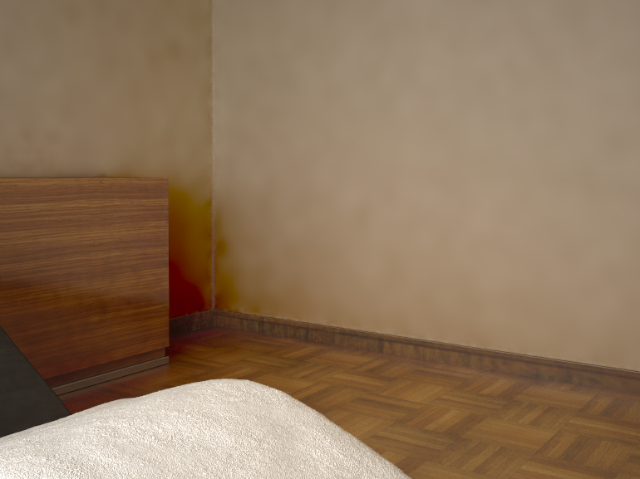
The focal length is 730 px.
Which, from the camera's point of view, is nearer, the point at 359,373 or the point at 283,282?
the point at 359,373

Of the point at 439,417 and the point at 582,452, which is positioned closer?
the point at 582,452

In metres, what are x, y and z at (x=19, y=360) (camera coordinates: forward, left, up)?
(1.88, 0.77, -0.31)

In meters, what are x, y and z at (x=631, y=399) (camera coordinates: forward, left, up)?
(3.05, -1.26, -0.65)

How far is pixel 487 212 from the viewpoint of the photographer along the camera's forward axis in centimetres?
342

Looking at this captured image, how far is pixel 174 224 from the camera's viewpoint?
4125 mm

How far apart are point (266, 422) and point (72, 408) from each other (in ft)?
6.02

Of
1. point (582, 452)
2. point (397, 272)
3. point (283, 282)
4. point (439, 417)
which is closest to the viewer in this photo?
point (582, 452)

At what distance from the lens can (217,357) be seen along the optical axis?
3683mm

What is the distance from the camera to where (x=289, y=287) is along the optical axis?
4105 millimetres

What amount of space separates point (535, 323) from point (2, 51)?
2.67m

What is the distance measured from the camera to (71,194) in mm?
3023

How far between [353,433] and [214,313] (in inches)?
77.1

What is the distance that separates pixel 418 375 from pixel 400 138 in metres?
1.15

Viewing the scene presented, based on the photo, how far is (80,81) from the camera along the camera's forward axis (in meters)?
3.54

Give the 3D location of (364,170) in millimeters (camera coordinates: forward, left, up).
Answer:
(3777, -229, 357)

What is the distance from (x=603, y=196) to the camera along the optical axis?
10.3 ft

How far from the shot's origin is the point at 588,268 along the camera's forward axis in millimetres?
3192

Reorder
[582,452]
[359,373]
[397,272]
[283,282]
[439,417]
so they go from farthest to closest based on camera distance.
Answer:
[283,282]
[397,272]
[359,373]
[439,417]
[582,452]

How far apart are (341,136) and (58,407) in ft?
7.77

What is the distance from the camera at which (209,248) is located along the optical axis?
4376 mm

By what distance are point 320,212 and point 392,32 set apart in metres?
1.02
